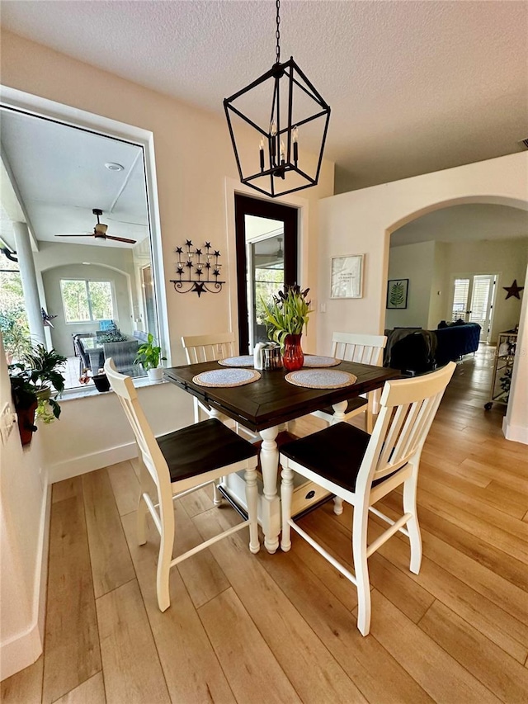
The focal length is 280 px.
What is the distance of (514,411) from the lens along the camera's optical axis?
2562 mm

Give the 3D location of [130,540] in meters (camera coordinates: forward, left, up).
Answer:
(1.57, 0.75, -1.06)

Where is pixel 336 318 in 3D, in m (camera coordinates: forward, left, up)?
(3.55, -0.91, 0.42)

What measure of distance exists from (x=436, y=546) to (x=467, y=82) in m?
3.26

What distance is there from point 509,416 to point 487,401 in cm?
110

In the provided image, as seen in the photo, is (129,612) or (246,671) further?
(129,612)

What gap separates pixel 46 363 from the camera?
1.76 m

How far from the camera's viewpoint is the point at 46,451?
6.80 feet

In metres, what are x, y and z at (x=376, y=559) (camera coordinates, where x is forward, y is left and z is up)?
(1.42, -0.57, -1.05)

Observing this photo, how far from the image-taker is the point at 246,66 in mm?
2002

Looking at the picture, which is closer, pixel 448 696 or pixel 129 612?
pixel 448 696

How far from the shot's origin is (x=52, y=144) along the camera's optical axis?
2.11 meters

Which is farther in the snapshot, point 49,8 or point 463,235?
point 463,235

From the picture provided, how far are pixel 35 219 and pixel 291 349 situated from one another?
2180 mm

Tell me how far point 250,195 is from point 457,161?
8.77ft

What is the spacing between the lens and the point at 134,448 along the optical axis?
2436 millimetres

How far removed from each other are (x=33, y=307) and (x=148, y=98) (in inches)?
72.8

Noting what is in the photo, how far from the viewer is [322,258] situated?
3547mm

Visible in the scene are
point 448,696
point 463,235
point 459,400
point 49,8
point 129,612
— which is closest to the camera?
point 448,696

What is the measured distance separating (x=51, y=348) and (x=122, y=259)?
3.16 ft

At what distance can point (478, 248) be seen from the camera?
7867 millimetres

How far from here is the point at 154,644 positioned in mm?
1083

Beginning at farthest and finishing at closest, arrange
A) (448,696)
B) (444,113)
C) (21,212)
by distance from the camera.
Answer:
(444,113) → (21,212) → (448,696)
